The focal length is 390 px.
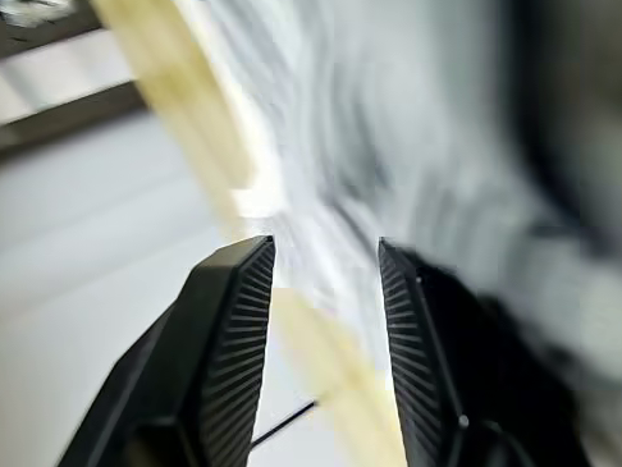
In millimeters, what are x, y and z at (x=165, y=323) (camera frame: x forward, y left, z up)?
(66, 24, -15)

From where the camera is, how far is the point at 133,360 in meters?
0.06

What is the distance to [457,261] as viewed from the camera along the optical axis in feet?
0.27

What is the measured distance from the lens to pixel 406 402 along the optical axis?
70mm

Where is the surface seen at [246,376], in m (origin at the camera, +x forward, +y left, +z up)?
(0.075, 0.012, -0.027)

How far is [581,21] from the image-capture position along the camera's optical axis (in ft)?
0.15

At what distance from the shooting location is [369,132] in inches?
3.91

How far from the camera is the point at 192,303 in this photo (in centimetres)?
6.8

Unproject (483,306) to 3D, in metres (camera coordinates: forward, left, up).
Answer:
(0.076, -0.035, -0.015)

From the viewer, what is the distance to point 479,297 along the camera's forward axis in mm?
79

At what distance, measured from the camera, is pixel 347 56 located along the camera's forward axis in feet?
0.31

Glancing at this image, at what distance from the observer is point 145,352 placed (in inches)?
2.46
